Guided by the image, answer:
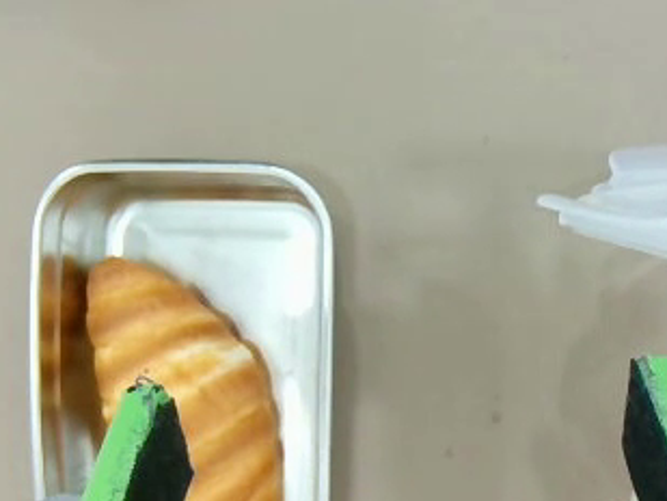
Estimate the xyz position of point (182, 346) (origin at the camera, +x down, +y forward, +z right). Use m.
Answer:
(0.040, 0.324, -0.064)

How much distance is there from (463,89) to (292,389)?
0.155 metres

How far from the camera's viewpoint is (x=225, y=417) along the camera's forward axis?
32.0 centimetres

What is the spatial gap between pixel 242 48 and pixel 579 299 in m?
0.191

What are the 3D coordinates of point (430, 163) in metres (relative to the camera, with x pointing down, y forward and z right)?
(-0.038, 0.343, 0.042)

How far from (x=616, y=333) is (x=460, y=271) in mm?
75

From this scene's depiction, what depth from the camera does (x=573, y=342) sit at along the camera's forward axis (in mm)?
332

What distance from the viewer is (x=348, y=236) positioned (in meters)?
0.349

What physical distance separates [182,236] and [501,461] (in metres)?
0.177

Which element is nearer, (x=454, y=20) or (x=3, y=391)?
(x=454, y=20)

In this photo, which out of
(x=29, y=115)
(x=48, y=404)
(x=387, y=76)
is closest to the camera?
(x=48, y=404)

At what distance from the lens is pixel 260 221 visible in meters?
0.354

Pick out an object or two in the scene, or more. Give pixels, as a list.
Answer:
- croissant (191, 398)

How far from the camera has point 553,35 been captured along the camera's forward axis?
33.3 cm

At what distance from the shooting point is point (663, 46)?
32.5 centimetres

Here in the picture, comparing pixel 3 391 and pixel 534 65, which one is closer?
pixel 534 65

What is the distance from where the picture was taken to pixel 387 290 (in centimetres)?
34.6

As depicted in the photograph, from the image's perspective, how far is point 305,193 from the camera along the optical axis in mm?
297
